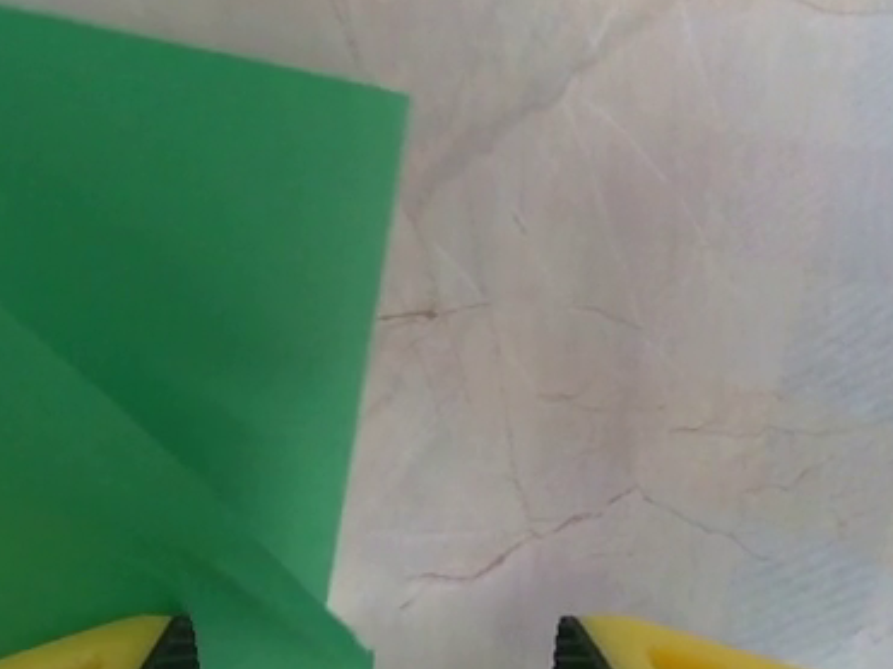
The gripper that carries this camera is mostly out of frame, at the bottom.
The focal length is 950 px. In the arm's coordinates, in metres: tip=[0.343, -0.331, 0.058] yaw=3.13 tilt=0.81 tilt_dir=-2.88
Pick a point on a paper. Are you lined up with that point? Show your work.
Paper: pixel (95, 280)
Spot straight below the gripper: (175, 544)
Gap right in the picture ≈ -0.007 m
Gap up in the picture ≈ 0.035 m
Picture right, in the arm's axes = (cos(yaw), sin(yaw)) = (cos(3.13), sin(3.13)) = (-1.000, 0.012)
Picture up, in the arm's axes = (-sin(yaw), cos(yaw)) = (-0.012, -1.000)
Move = gap right · picture right + gap up · picture up = -0.007 · (-1.000, 0.012) + 0.035 · (-0.012, -1.000) = (0.007, -0.035) m
New position = tip + move = (0.343, -0.331) + (0.007, -0.035) = (0.350, -0.366) m
Length of the move = √(0.007² + (-0.035)²) = 0.036 m
Lined up (within 0.02 m)? 0.036 ≥ 0.02, so no
